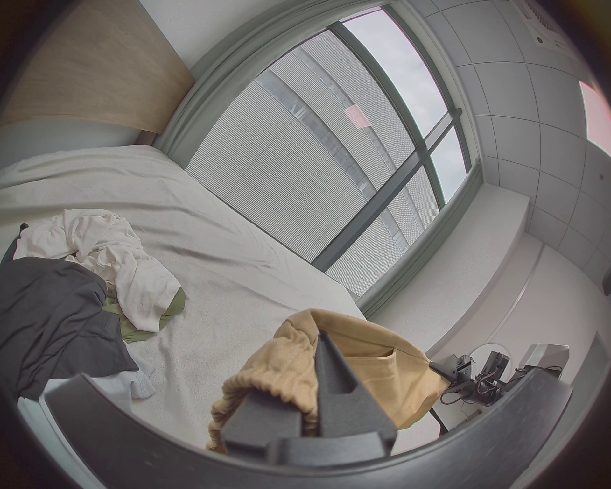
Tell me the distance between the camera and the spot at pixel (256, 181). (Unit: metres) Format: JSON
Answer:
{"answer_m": 1.10}
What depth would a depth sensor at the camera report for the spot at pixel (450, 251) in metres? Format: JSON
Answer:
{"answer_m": 1.60}
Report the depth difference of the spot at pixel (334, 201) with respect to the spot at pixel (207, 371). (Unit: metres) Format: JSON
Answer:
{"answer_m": 1.14}
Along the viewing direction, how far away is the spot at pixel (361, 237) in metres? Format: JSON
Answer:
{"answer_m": 1.48}
